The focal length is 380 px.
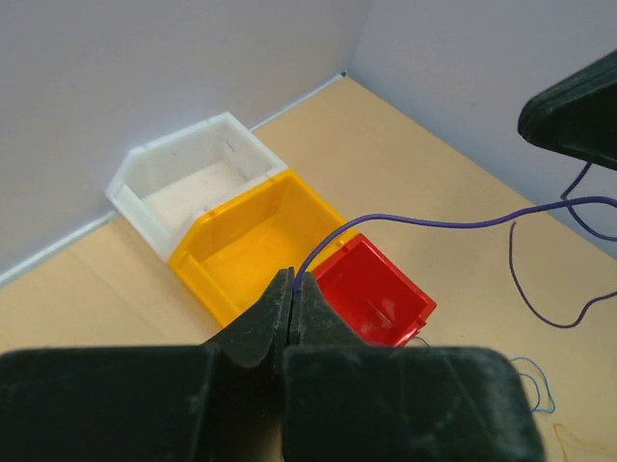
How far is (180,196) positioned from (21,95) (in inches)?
8.60

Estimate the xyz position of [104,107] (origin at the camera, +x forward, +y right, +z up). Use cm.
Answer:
(35.2, -19.5, 12.2)

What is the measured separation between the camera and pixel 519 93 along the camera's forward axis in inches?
24.81

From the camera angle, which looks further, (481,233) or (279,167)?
(481,233)

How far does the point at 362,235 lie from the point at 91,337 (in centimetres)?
30.7

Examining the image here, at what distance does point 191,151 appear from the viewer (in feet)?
1.565

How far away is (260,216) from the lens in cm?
48.2

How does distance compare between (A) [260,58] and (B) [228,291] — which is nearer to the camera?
(B) [228,291]

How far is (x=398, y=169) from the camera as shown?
0.645 meters

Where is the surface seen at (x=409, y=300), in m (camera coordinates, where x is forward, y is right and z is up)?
(0.427, 0.111, -0.073)

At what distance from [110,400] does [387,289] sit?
43.1 centimetres

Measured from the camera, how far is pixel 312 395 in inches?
1.23

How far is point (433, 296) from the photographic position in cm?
51.6

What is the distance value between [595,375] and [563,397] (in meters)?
0.074

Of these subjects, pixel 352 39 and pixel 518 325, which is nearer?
pixel 518 325

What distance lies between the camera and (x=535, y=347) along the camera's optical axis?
0.513 metres

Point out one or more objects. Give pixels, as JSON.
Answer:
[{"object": "purple cable", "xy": [453, 224]}]

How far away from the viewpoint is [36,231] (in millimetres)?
384
